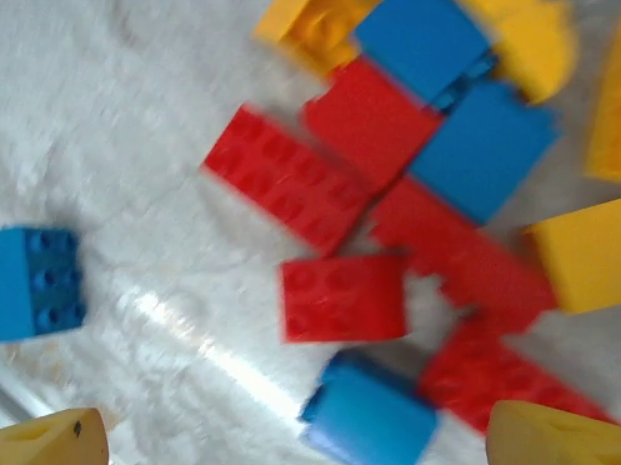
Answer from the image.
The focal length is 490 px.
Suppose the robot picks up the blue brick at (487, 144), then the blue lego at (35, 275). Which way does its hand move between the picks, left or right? left
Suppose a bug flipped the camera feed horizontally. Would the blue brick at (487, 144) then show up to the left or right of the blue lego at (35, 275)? left
